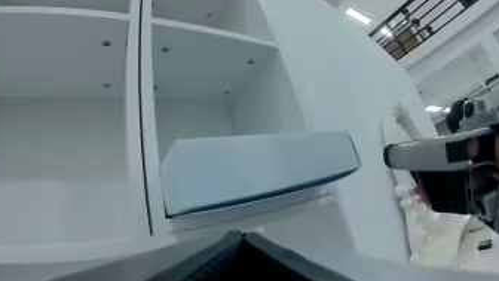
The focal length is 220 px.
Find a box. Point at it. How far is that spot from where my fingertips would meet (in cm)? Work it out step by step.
Where the fingertips would meet: at (257, 230), depth ≈ 11.0 cm
Box: at (251, 170), depth ≈ 21.6 cm
Ahead = object depth - fingertip depth = 21.6 - 11.0 = 10.6 cm
Right of the fingertips ≈ 0.1 cm
Down from the fingertips ≈ -1.2 cm
Straight-line distance = √(ahead² + right² + down²) = √(10.6² + 0.1² + (-1.2)²) = 10.7 cm
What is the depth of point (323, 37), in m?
1.192
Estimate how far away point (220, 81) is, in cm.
52.0
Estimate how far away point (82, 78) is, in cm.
38.1
